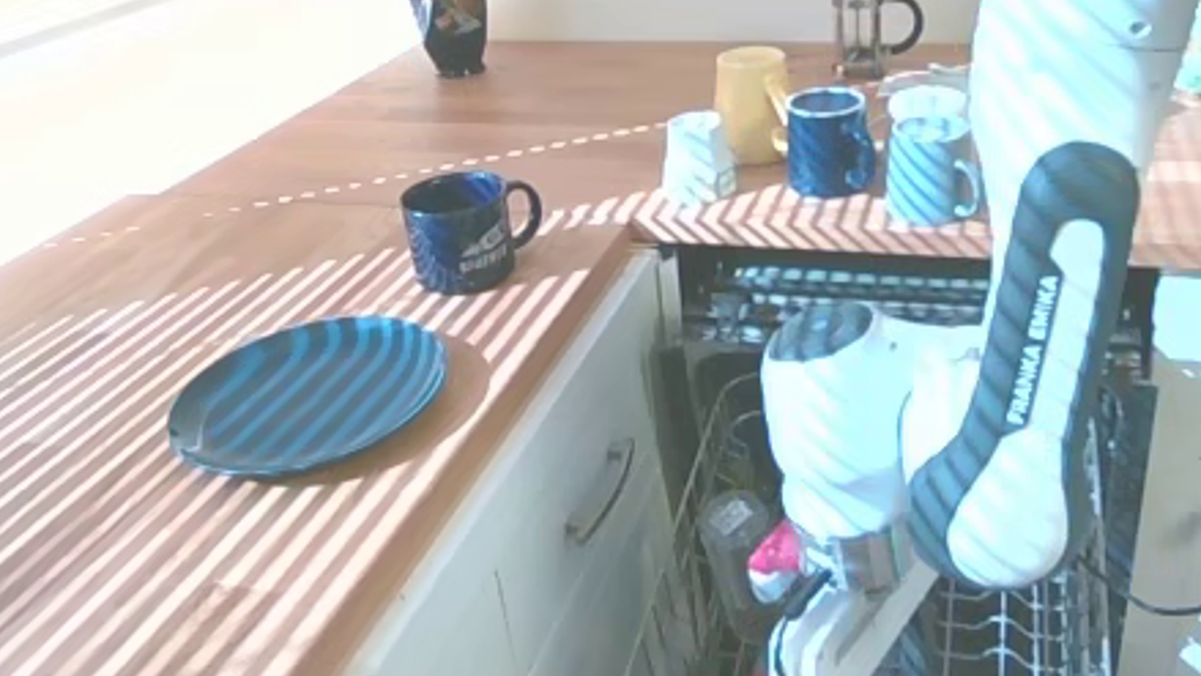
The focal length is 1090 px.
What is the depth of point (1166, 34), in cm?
53.5
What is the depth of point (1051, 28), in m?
0.537
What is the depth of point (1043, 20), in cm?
53.8
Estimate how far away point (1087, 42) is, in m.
0.532
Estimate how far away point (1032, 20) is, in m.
0.542
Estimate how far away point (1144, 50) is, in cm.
53.4
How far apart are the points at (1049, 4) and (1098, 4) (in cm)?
2.3
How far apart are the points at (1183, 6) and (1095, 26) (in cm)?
4.6
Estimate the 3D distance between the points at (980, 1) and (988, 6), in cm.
1.1
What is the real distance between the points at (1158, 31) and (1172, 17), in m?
0.010
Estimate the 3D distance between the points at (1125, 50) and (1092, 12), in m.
0.026
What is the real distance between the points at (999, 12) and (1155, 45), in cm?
7.6
